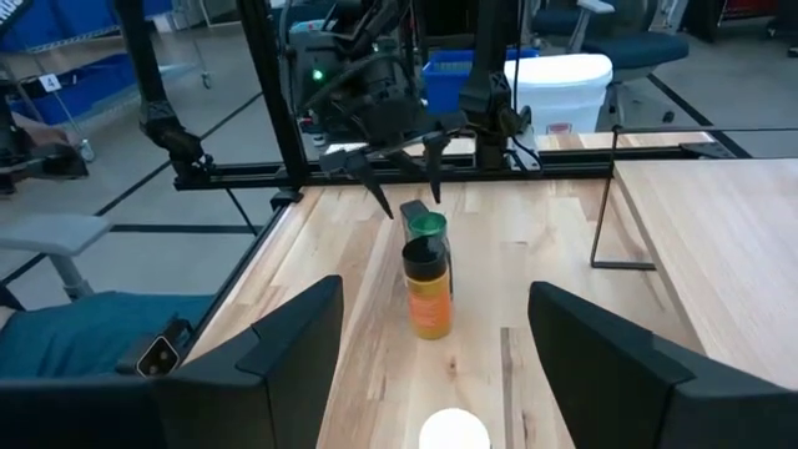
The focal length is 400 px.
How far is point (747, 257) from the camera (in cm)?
30.1
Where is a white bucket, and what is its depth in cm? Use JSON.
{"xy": [564, 80], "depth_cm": 160.1}
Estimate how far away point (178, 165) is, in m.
0.810
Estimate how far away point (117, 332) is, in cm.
67.0
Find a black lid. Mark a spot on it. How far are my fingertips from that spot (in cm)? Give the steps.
Where the fingertips would meet: pixel (439, 296), depth ~ 10.9 cm
Black lid: pixel (425, 262), depth ~ 39.2 cm
Forward = object depth - fingertip depth = 39.2 - 10.9 = 28.3 cm
Right of the fingertips ~ 1.4 cm
Down from the fingertips ~ 1.5 cm
Straight-line distance = sqrt(forward**2 + right**2 + down**2) = sqrt(28.3**2 + 1.4**2 + 1.5**2) = 28.4 cm
